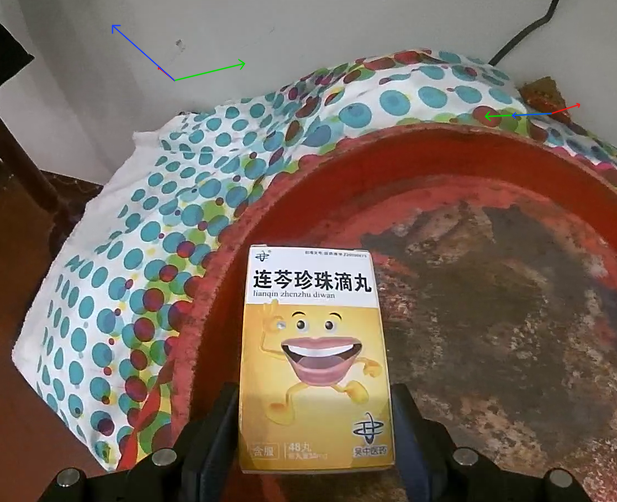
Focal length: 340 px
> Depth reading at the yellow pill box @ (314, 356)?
10.9 centimeters
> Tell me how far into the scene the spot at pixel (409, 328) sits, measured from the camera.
16.1 centimeters
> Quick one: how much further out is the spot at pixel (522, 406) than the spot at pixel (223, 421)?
4.8 centimeters
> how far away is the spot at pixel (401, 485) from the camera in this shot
11.8 centimeters
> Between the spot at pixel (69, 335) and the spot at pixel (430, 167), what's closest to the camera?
the spot at pixel (430, 167)
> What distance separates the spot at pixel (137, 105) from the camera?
60.8 centimeters
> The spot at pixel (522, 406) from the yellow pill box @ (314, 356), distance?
11.5 centimeters
